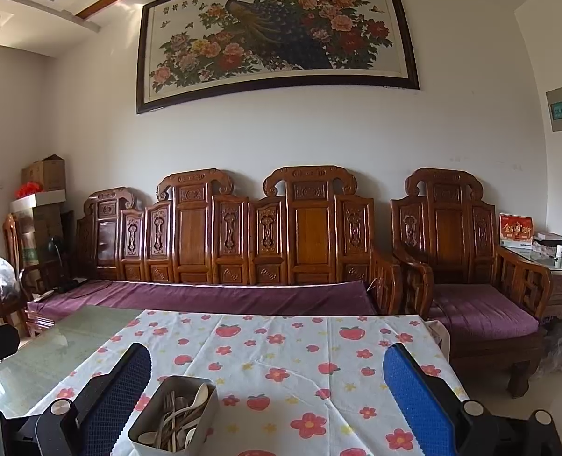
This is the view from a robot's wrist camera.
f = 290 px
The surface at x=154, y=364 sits 0.7 m from the camera.
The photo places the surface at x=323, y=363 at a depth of 0.7 m.
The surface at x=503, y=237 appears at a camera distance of 1.4 m.
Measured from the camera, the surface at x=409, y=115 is 1.5 m away.
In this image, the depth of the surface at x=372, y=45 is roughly 1.4 m.
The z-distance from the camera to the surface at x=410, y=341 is 0.7 m.
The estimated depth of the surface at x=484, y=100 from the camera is 1.4 m.
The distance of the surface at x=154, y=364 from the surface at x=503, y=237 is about 1.9 m.
